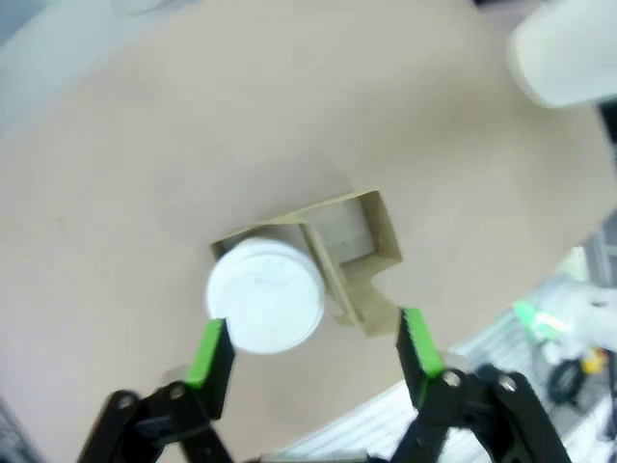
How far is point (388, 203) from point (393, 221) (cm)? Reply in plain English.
I'd say 2.5 cm.
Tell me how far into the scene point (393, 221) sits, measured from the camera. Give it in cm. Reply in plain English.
I'd say 44.9 cm.
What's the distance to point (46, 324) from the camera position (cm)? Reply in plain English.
Close to 38.3 cm.
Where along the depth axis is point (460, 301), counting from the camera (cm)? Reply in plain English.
Point (460, 301) sits about 46.7 cm away.
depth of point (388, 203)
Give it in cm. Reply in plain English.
I'd estimate 44.8 cm.
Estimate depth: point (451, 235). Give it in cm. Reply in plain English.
It's about 46.2 cm away.
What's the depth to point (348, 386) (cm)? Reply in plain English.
Around 44.5 cm.
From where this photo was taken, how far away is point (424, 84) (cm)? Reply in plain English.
Approximately 45.2 cm.
